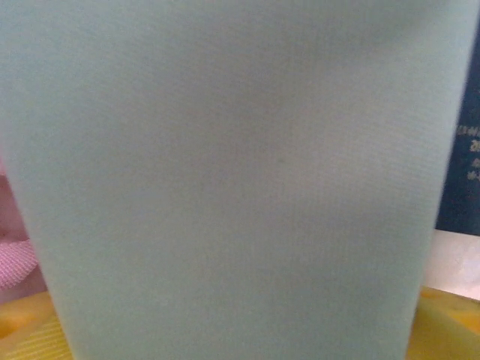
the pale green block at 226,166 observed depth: 0.05 meters
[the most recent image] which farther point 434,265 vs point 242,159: point 434,265
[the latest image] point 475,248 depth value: 0.09 meters
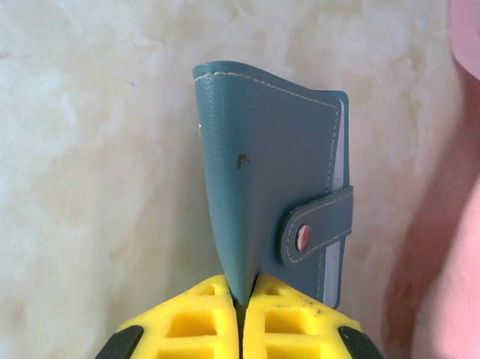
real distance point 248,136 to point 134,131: 0.04 meters
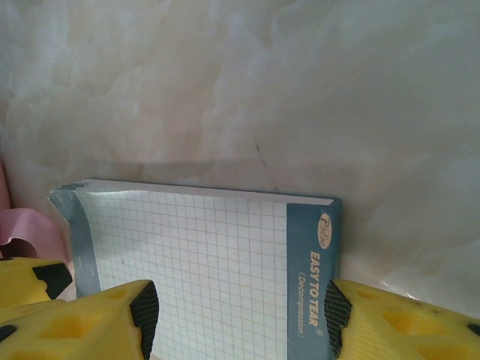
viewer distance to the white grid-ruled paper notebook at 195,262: 0.15 meters
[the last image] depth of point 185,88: 0.13 meters
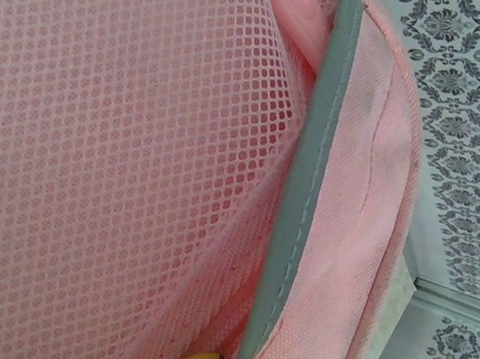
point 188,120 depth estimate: 0.11 meters
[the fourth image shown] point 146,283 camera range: 0.10 meters
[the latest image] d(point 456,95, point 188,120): 0.39 meters
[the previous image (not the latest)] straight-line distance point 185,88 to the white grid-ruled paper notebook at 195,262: 0.08 meters
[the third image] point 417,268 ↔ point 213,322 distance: 0.10 meters
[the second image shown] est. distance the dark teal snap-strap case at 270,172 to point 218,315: 0.04 meters
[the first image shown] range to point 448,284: 0.09 meters
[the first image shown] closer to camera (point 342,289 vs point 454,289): point 342,289
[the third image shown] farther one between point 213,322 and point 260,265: point 213,322
